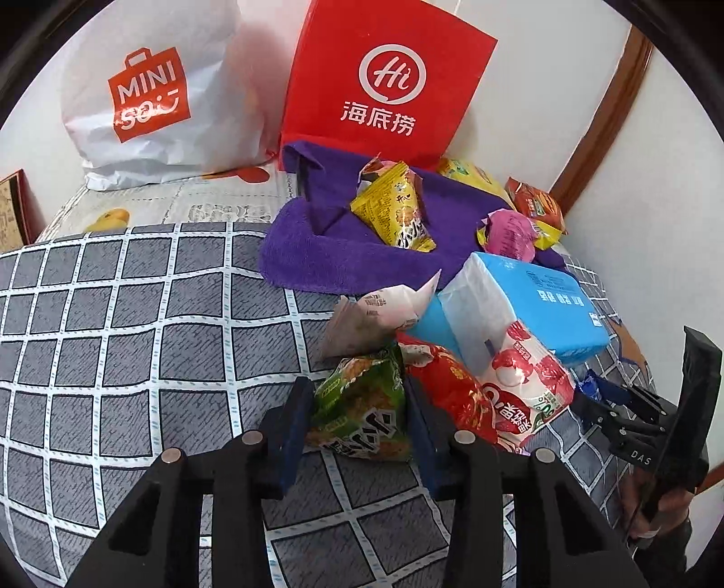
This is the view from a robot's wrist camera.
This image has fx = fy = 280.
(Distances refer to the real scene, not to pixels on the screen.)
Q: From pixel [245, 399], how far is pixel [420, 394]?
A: My estimate is 9 centimetres.
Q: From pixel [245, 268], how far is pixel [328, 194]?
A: My estimate is 13 centimetres.
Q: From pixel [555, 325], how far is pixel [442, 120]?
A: My estimate is 30 centimetres.
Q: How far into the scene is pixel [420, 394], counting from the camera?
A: Depth: 10 centimetres.
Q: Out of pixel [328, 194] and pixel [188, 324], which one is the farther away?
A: Looks like pixel [328, 194].
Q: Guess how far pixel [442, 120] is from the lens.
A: Roughly 29 centimetres from the viewpoint.
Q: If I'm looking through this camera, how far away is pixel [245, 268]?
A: I'd estimate 18 centimetres.
